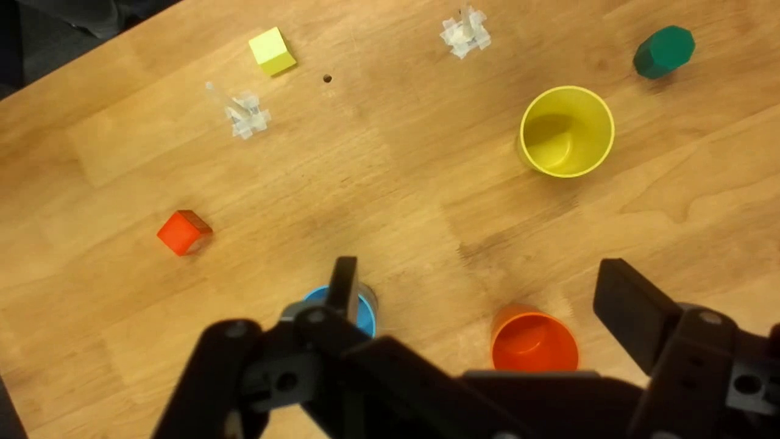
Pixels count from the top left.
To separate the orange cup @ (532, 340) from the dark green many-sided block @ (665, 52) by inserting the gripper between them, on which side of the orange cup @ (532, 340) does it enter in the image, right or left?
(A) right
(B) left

A

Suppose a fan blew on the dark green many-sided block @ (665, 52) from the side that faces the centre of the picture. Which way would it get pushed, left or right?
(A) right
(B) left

A

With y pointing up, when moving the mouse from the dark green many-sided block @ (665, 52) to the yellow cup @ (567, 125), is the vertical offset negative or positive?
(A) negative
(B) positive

A

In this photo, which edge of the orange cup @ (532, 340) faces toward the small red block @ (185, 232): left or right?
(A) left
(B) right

A

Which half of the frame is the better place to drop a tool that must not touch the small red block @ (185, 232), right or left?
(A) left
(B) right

B

